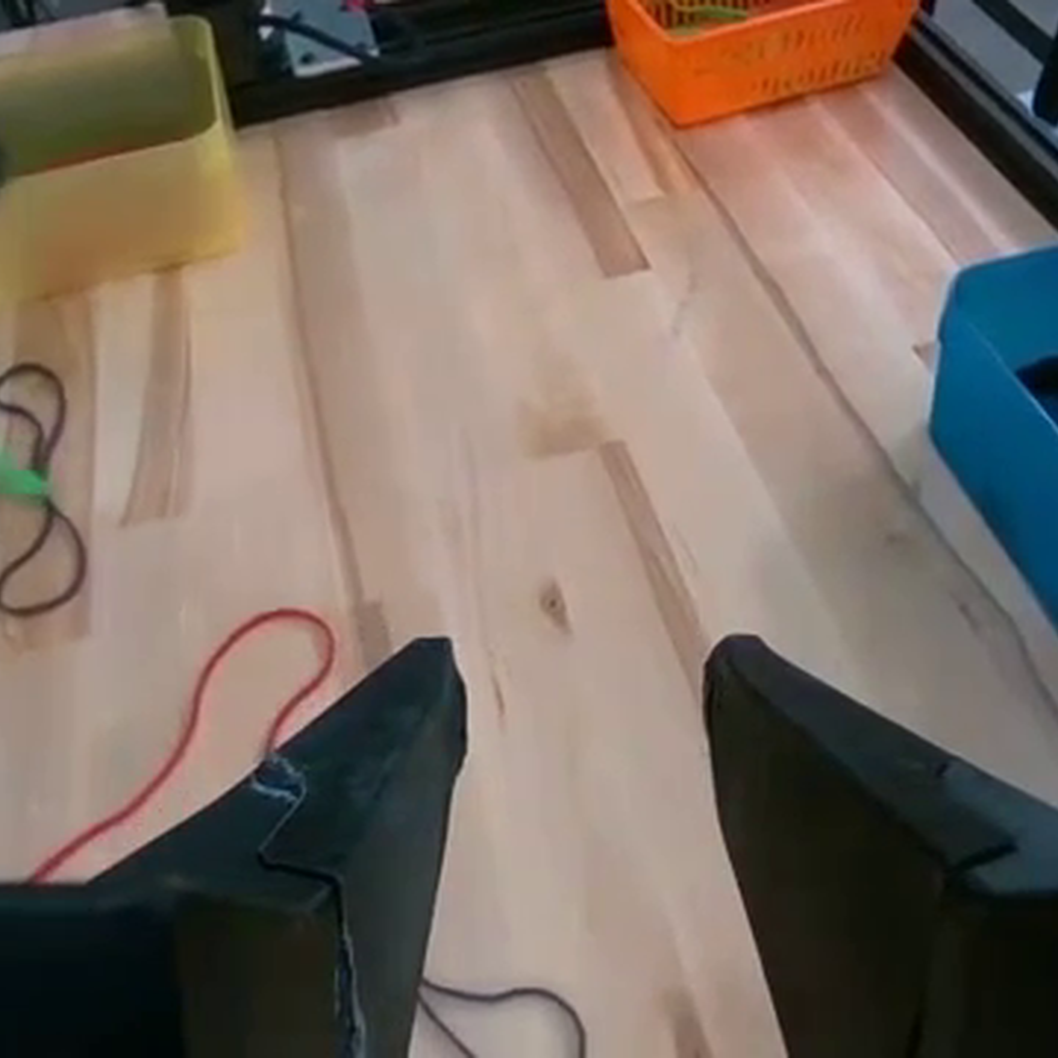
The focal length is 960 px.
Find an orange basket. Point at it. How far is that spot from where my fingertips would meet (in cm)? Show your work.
Where the fingertips would meet: pixel (599, 683), depth ≈ 10.9 cm
Orange basket: pixel (724, 57), depth ≈ 48.0 cm
Forward = object depth - fingertip depth = 48.0 - 10.9 = 37.1 cm
Right of the fingertips ≈ 9.9 cm
Down from the fingertips ≈ -25.1 cm
Total distance = sqrt(forward^2 + right^2 + down^2) = sqrt(37.1^2 + 9.9^2 + (-25.1)^2) = 45.9 cm
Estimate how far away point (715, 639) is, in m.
0.333
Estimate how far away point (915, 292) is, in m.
0.424
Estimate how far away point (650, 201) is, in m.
0.480
